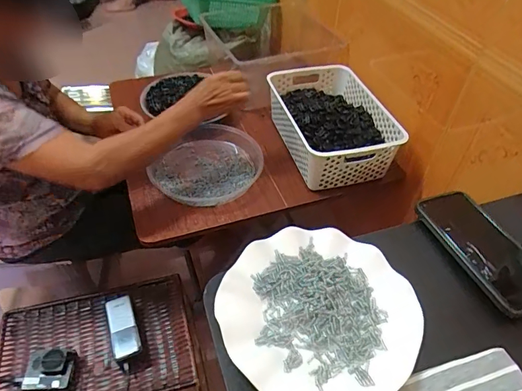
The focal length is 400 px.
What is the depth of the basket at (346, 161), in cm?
86.6
